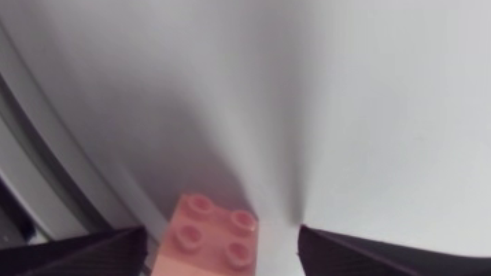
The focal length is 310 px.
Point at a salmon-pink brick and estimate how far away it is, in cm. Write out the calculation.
Location: (202, 251)
Edges: (162, 236), (255, 269)
Size in pixels = sqrt((255 - 162)^2 + (269 - 236)^2) = 99 px
Physical size ≈ 3.1 cm
Depth = focal length * physical size / size in pixels = 310 * 3.1 / 99 = 9.7 cm
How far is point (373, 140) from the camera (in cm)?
9.4
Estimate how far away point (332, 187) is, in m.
0.105
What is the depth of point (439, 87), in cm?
8.2
